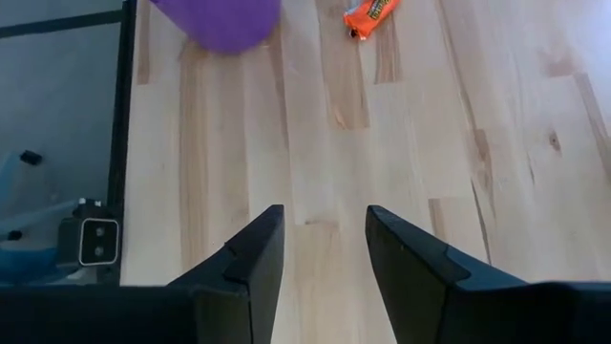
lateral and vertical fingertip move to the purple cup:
Left: 8.5 cm, up: 8.3 cm
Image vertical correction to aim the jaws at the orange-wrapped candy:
Up
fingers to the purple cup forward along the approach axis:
23.3 cm
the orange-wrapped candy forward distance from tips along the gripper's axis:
28.1 cm
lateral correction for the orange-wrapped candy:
Right
